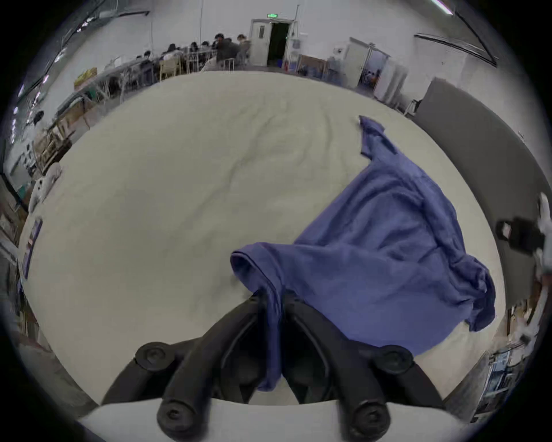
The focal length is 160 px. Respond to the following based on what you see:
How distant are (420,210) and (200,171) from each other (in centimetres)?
37.6

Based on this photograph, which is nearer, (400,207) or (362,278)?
(362,278)

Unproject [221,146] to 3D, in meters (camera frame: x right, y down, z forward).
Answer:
(-0.090, -0.125, 0.241)

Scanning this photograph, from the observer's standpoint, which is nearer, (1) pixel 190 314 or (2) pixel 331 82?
(1) pixel 190 314

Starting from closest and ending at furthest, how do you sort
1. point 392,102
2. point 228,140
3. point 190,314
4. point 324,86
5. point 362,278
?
point 190,314
point 362,278
point 228,140
point 324,86
point 392,102

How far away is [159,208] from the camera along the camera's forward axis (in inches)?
6.50

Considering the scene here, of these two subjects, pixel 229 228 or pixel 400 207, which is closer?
pixel 229 228

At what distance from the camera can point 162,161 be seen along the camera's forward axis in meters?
0.210

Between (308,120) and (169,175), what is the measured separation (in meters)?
0.325

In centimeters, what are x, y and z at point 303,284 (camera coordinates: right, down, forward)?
(2.7, 6.2, 15.5)

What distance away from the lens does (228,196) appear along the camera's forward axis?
0.616 ft

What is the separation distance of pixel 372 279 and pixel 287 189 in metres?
0.150

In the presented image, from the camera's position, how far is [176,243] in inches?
5.82

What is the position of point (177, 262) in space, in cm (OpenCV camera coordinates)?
(-9.6, 3.9, 13.8)

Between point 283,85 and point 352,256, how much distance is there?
2.413 ft

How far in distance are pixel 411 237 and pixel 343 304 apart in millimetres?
150

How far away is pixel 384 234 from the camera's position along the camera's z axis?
0.601 feet

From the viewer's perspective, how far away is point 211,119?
0.296 m

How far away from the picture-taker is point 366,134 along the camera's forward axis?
34.2 cm

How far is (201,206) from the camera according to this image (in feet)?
0.576

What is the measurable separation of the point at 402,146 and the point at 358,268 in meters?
0.491

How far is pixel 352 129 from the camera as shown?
1.180ft

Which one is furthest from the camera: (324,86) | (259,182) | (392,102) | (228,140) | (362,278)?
(392,102)
